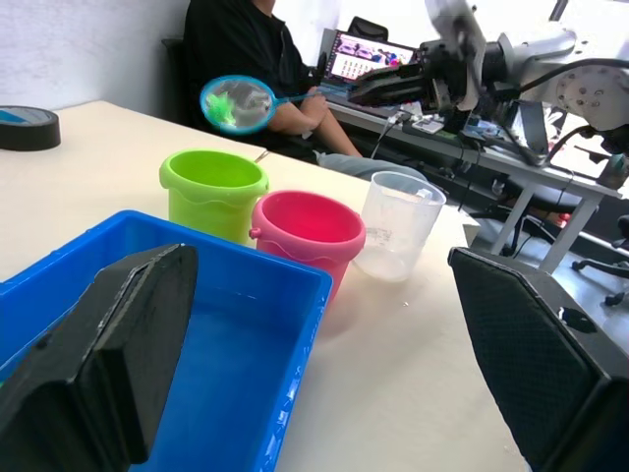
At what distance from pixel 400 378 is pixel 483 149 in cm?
94.6

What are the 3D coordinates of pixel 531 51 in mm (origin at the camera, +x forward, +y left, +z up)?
(346, -204, 173)

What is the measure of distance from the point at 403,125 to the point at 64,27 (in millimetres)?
863

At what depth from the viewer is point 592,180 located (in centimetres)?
108.1

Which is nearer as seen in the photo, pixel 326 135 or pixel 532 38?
pixel 532 38

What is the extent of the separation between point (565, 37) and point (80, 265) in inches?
17.82

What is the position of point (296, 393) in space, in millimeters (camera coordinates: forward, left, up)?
(215, 7, -86)

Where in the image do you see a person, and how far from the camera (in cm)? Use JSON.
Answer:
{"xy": [257, 59], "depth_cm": 100.5}

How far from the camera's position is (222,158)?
444 mm

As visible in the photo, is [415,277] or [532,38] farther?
[415,277]

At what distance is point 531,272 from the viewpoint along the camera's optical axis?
0.078 meters

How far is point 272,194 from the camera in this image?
375 millimetres

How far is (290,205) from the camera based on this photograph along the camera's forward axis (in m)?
0.396

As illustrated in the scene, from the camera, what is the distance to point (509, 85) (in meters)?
0.362

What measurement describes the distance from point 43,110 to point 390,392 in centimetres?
64.3

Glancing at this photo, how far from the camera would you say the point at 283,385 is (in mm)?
214

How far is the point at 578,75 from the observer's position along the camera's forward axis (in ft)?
1.107

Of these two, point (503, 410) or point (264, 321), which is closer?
point (503, 410)
